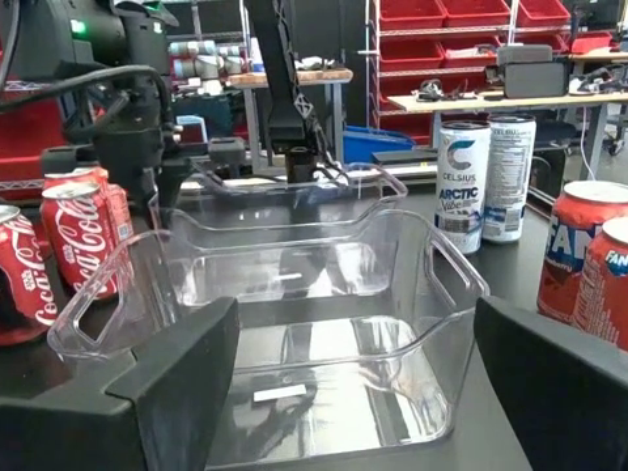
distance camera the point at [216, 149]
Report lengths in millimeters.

approx. 391 millimeters

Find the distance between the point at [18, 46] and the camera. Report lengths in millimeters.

approx. 304 millimeters

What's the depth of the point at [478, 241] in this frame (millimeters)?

approx. 524 millimeters

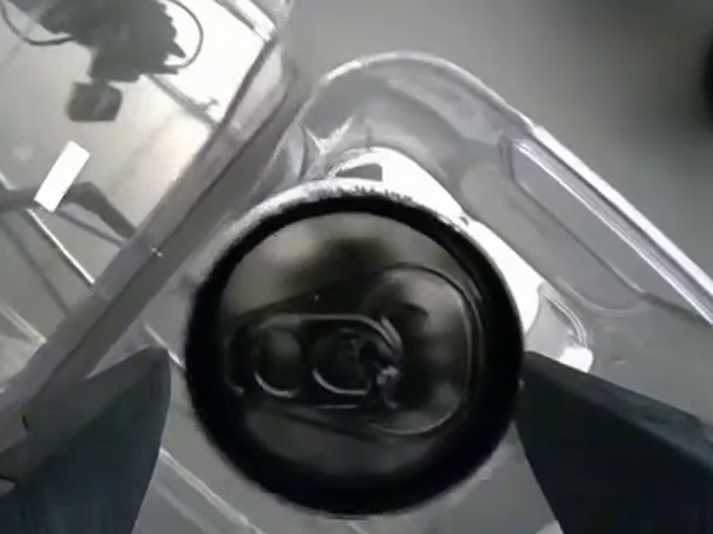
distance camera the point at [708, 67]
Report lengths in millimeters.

approx. 241 millimeters

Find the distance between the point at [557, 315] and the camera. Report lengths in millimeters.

approx. 253 millimeters

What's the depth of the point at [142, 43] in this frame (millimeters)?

approx. 234 millimeters

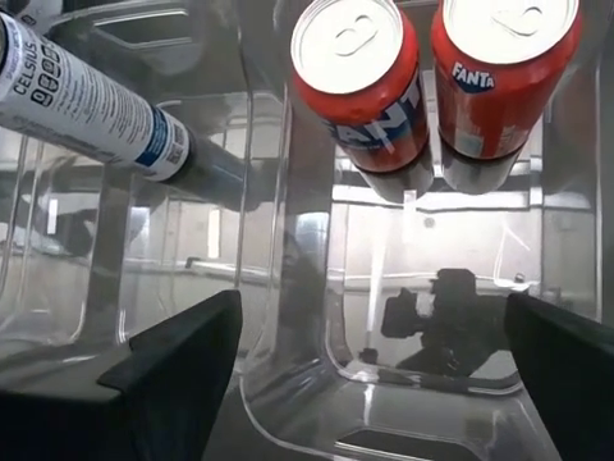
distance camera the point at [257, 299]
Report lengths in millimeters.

approx. 329 millimeters

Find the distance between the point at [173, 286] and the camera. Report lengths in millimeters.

approx. 356 millimeters

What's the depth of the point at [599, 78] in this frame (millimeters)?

approx. 268 millimeters

